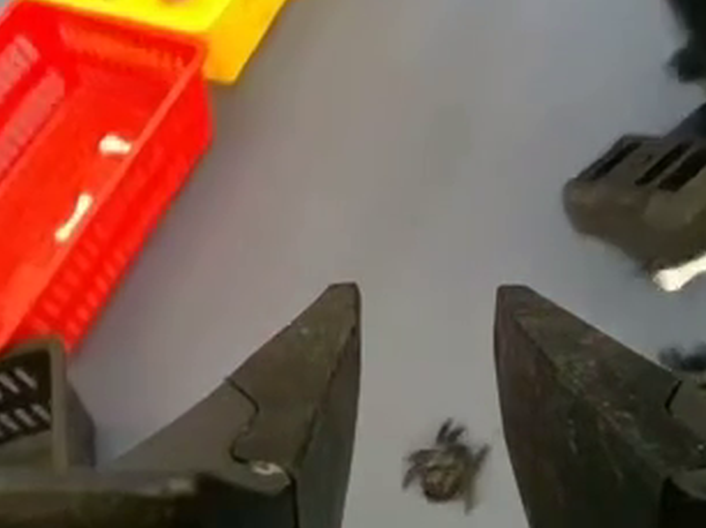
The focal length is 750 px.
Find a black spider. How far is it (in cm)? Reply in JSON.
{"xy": [448, 466], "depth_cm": 26.5}
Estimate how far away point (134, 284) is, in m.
0.329
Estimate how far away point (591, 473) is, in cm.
7.0
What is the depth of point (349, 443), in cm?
9.1
